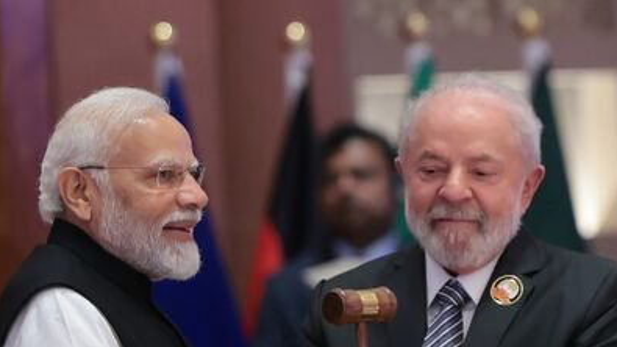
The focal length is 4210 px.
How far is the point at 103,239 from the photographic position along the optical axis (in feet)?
23.8

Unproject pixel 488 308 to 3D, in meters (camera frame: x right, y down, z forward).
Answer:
(0.33, 0.25, 7.78)

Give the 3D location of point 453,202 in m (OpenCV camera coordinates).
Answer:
(0.27, 0.05, 7.81)

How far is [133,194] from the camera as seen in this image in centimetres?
725

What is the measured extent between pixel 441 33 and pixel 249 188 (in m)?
1.74

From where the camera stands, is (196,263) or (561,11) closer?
(196,263)

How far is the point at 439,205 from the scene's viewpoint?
7.86 m

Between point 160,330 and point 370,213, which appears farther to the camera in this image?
point 370,213

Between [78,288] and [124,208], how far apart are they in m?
0.30

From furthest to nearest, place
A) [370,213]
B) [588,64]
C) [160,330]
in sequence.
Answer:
[588,64] → [370,213] → [160,330]

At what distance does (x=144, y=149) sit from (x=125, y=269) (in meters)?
0.21

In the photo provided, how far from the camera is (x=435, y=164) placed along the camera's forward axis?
7900 mm

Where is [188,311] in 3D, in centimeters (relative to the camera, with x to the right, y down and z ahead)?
(-38, 44, 1338)

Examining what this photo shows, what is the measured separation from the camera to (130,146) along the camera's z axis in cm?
726

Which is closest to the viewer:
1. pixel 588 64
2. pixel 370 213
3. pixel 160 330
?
pixel 160 330

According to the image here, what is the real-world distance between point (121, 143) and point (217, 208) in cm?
723

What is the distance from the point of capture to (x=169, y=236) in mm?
7330

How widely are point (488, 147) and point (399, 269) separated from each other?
1.19 ft

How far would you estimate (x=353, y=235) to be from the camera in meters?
12.7

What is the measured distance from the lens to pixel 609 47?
16.6 metres

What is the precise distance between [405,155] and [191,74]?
248 inches

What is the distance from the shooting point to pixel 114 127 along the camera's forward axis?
7262mm

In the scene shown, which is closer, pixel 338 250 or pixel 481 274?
pixel 481 274
